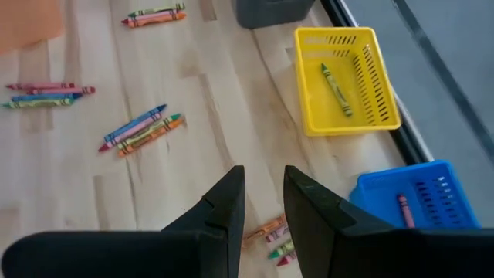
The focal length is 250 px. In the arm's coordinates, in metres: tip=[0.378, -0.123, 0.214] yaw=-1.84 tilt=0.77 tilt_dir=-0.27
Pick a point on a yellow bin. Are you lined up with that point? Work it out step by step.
Yellow bin: at (344, 77)
Where the gripper would land if it went straight down: (255, 224)
Gap right in the picture ≈ 0.136 m
Gap up in the picture ≈ 0.211 m
Picture right, in the arm's axes = (cos(yaw), sin(yaw)) = (cos(-1.84), sin(-1.84)) = (-0.266, -0.964)
Picture up, in the arm's axes = (-sin(yaw), cos(yaw)) = (0.964, -0.266)
Move = gap right × picture right + gap up × picture up = 0.136 × (-0.266, -0.964) + 0.211 × (0.964, -0.266) = (0.167, -0.187) m
New position = tip + move = (0.378, -0.123) + (0.167, -0.187) = (0.545, -0.310) m
Distance to move = √(0.167² + (-0.187)²) = 0.251 m
Lined up (within 0.02 m)? 0.251 ≥ 0.02, so no
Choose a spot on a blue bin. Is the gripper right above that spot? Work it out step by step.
Blue bin: at (414, 202)
Where the gripper would land if it went straight down: (255, 224)
Gap right in the picture ≈ 0.204 m
Gap up in the picture ≈ 0.026 m
Picture right, in the arm's axes = (cos(yaw), sin(yaw)) = (cos(-1.84), sin(-1.84)) = (-0.266, -0.964)
Picture up, in the arm's axes = (-sin(yaw), cos(yaw)) = (0.964, -0.266)
Move = gap right × picture right + gap up × picture up = 0.204 × (-0.266, -0.964) + 0.026 × (0.964, -0.266) = (-0.029, -0.204) m
New position = tip + move = (0.378, -0.123) + (-0.029, -0.204) = (0.349, -0.327) m
Distance to move = √((-0.029)² + (-0.204)²) = 0.206 m
Lined up (within 0.02 m)? 0.206 ≥ 0.02, so no
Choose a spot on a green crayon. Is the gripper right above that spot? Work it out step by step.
Green crayon: at (336, 91)
Where the gripper would land if it went straight down: (255, 224)
Gap right in the picture ≈ 0.119 m
Gap up in the picture ≈ 0.182 m
Picture right, in the arm's axes = (cos(yaw), sin(yaw)) = (cos(-1.84), sin(-1.84)) = (-0.266, -0.964)
Picture up, in the arm's axes = (-sin(yaw), cos(yaw)) = (0.964, -0.266)
Move = gap right × picture right + gap up × picture up = 0.119 × (-0.266, -0.964) + 0.182 × (0.964, -0.266) = (0.144, -0.163) m
New position = tip + move = (0.378, -0.123) + (0.144, -0.163) = (0.522, -0.286) m
Distance to move = √(0.144² + (-0.163)²) = 0.217 m
Lined up (within 0.02 m)? 0.217 ≥ 0.02, so no
